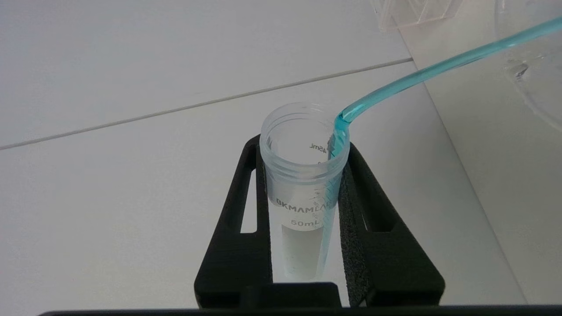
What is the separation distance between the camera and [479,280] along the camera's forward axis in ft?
0.92

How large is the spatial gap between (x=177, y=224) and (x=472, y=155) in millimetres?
360

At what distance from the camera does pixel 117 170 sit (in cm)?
39.8

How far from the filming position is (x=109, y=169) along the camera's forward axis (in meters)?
0.40

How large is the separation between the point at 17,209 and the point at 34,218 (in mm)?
33

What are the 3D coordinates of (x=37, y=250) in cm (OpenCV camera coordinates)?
(-31.8, 12.5, 37.0)

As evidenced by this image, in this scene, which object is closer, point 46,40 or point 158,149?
point 158,149

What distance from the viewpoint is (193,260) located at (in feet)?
1.11

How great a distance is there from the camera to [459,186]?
1.043ft

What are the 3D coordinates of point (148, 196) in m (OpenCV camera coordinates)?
(-0.173, 0.055, 0.378)

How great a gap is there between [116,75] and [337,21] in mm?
368

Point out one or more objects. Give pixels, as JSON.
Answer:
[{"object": "clear plastic test tube", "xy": [303, 184]}]

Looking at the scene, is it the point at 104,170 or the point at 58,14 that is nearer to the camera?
the point at 104,170

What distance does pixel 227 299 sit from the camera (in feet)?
0.21

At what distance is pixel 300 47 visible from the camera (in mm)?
435

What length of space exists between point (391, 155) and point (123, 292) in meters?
0.36

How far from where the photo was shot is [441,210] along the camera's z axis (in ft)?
1.02

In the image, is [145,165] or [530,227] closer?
[530,227]
